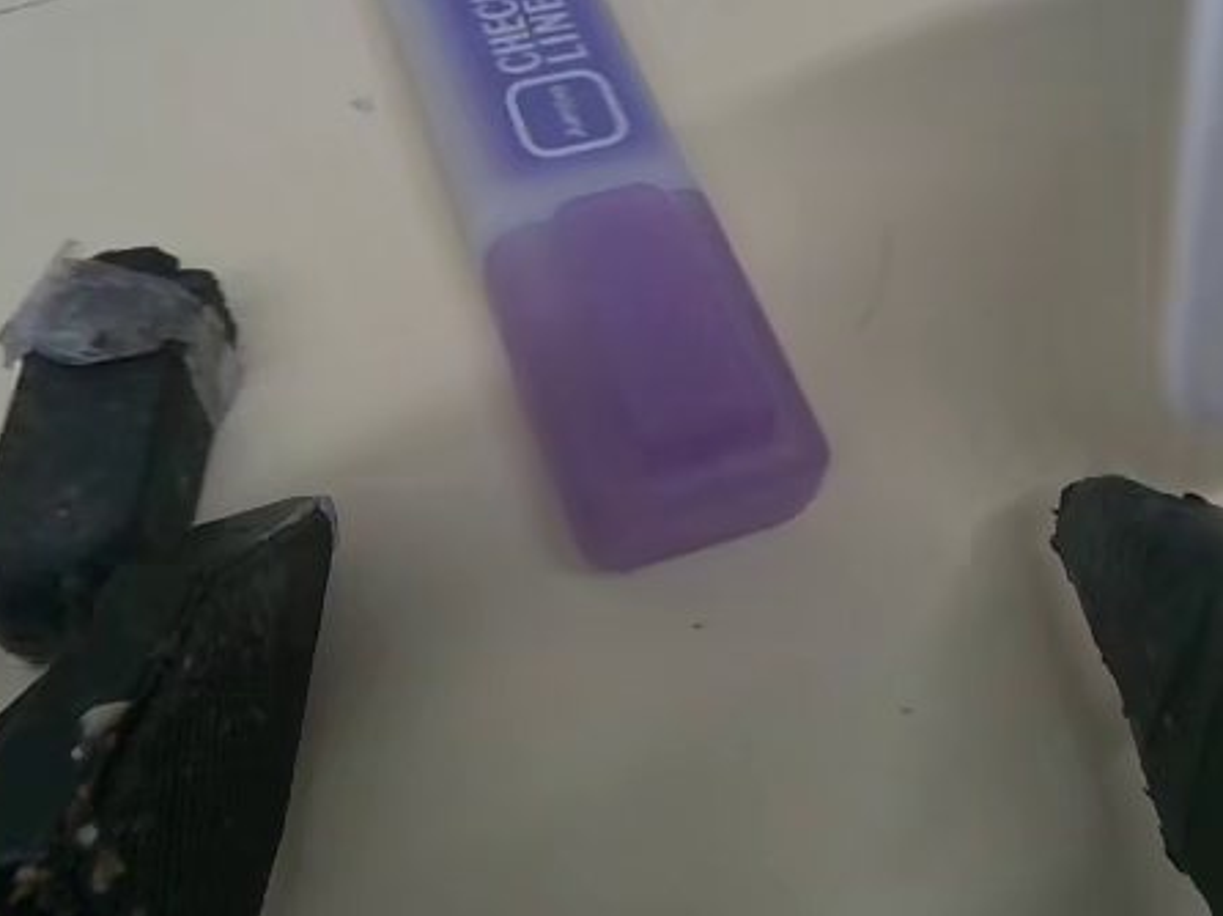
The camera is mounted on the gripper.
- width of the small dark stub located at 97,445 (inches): 0.8
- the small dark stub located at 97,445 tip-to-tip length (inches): 1.7
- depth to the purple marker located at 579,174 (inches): 4.6
